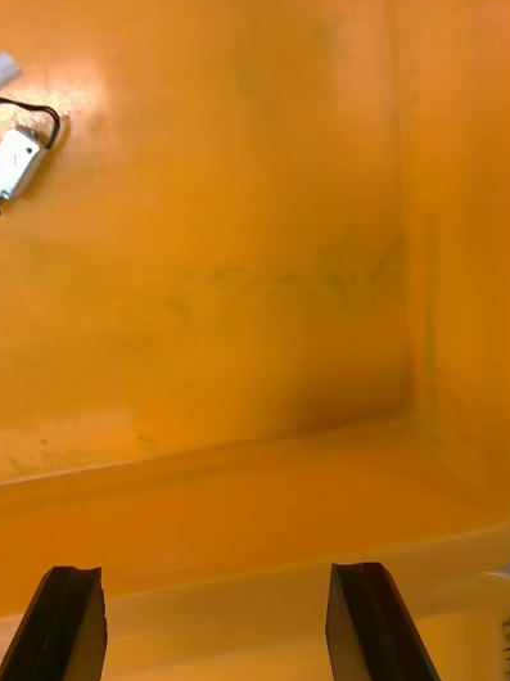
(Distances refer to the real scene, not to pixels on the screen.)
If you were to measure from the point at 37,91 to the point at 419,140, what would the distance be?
125mm

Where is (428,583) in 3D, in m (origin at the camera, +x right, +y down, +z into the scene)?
(0.051, 0.073, 0.152)

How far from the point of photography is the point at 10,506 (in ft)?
0.61

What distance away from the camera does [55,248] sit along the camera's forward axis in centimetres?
17.1

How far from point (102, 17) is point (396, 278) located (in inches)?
5.14

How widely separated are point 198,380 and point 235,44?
0.378ft

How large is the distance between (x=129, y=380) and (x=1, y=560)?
0.241 ft

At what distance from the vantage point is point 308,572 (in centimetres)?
14.5

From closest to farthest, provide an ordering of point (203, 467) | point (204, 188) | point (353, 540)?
point (353, 540) → point (204, 188) → point (203, 467)

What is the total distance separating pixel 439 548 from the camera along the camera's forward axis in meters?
0.15

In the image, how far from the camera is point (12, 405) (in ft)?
0.61

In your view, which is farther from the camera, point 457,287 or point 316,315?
point 316,315

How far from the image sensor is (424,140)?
16.9 cm

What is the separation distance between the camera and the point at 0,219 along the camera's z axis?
16.5 centimetres

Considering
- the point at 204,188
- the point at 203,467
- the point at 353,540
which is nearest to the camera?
the point at 353,540

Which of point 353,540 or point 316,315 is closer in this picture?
point 353,540

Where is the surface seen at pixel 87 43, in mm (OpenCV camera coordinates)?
(-52, -92, 153)

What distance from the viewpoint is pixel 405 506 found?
0.528 feet

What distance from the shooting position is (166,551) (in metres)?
0.15

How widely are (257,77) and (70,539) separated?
0.16m

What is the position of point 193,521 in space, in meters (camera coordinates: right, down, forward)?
(-0.021, 0.060, 0.167)

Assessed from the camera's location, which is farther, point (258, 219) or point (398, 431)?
point (398, 431)
